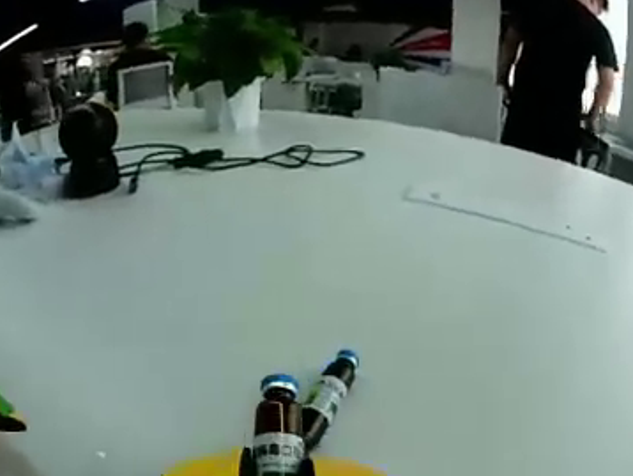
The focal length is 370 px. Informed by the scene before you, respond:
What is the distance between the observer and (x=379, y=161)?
640 millimetres

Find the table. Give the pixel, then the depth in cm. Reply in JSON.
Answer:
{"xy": [241, 261], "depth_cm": 33.0}

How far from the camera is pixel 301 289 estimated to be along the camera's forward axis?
0.967ft

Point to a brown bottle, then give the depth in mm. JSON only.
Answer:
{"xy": [274, 448], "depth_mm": 98}

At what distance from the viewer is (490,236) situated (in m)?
0.398

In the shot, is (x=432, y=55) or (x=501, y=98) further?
(x=432, y=55)

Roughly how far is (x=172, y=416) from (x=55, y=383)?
0.297ft

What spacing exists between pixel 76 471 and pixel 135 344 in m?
0.104

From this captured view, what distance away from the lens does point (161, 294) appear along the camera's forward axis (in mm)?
279

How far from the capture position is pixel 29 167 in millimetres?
504

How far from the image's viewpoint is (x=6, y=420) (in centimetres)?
11.2

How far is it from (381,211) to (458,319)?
20.3 cm

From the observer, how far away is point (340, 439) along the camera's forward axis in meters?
0.173

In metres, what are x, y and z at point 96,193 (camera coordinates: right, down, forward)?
(-0.323, -0.072, 0.479)

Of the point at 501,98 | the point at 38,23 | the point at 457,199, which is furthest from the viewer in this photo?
the point at 38,23

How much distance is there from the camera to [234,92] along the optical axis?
79.2 cm

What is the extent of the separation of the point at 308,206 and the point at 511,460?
0.351 metres

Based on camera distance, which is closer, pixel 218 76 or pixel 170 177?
pixel 170 177

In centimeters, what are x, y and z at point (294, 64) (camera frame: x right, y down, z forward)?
(-4.5, -40.2, 79.4)
